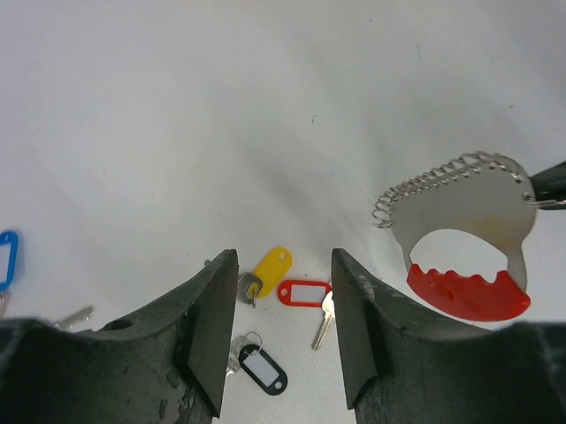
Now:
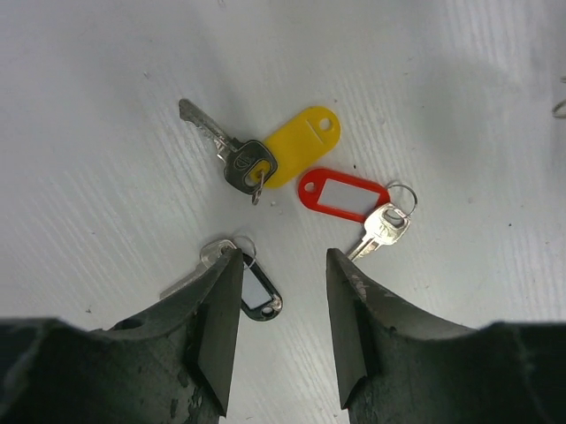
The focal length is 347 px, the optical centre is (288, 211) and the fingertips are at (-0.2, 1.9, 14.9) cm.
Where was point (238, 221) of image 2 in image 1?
[247, 323]
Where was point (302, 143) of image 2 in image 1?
[273, 268]
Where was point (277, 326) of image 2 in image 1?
[287, 398]
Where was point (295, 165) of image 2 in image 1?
[272, 281]
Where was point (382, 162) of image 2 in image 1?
[321, 270]
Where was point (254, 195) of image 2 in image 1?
[253, 303]
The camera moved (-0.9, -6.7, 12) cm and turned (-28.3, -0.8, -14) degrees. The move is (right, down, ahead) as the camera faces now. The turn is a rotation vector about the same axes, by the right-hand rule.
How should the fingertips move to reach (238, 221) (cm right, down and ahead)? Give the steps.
In image 1: (247, 323)
Lens distortion: small
With the camera's turn undone = (247, 323) rotated by (28.3, 0.8, 14) degrees = (249, 137)
Parallax in y = 137 − 221 = -84 px
Pixels from centre = 137 − 211 = -74 px
Depth = (focal length × move down − pixels from centre × move ahead) / parallax = (347 × (-6.7) − (-74) × 12) / (-84) = (-2324.9 − (-888)) / (-84) = -1436.9 / (-84) = 17.1 cm
Right of the camera = (x − centre x) × depth / focal length = (238 − 288) × 17.1 / 347 = -2.5 cm
Down from the camera = (y − centre y) × depth / focal length = (221 − 211) × 17.1 / 347 = 0.5 cm
From the fingertips = (right, down, depth) − fingertips = (-2.5, 0.5, 17.1) − (-0.2, 1.9, 14.9) = (-2.3, -1.4, 2.2) cm
Between the fingers? no
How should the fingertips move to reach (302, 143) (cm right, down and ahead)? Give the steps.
In image 1: (273, 268)
Lens distortion: small
With the camera's turn undone = (273, 268) rotated by (28.3, 0.8, 14) degrees = (285, 88)
Parallax in y = 88 − 143 = -55 px
Pixels from centre = 88 − 211 = -123 px
Depth = (focal length × move down − pixels from centre × move ahead) / parallax = (347 × (-6.7) − (-123) × 12) / (-55) = (-2324.9 − (-1476)) / (-55) = -848.9 / (-55) = 15.4 cm
Right of the camera = (x − centre x) × depth / focal length = (302 − 288) × 15.4 / 347 = 0.6 cm
Down from the camera = (y − centre y) × depth / focal length = (143 − 211) × 15.4 / 347 = -3.0 cm
From the fingertips = (right, down, depth) − fingertips = (0.6, -3.0, 15.4) − (-0.2, 1.9, 14.9) = (0.8, -4.9, 0.5) cm
Between the fingers? no
